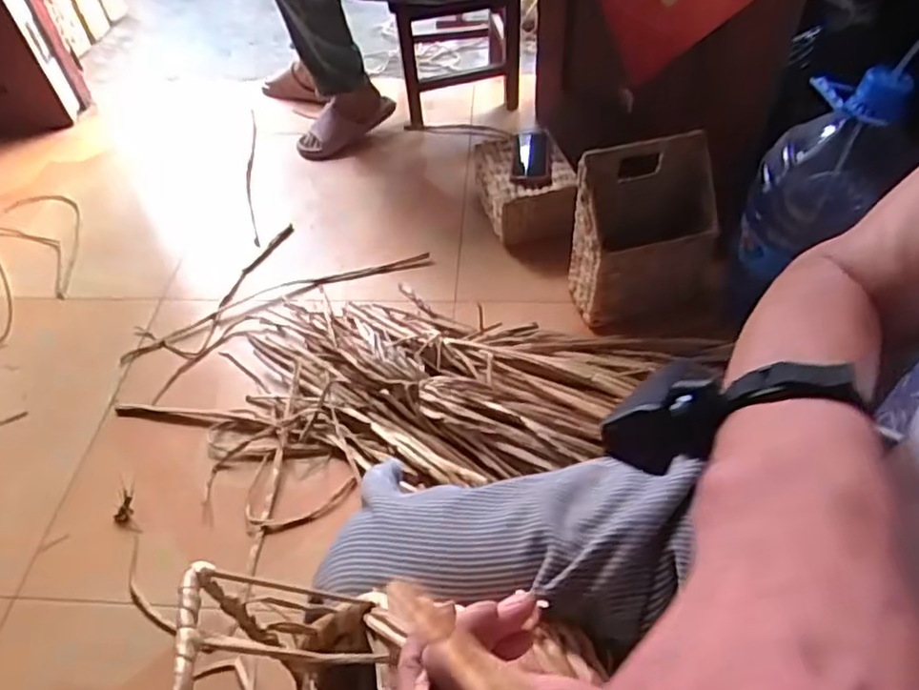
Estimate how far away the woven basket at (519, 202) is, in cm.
136.1
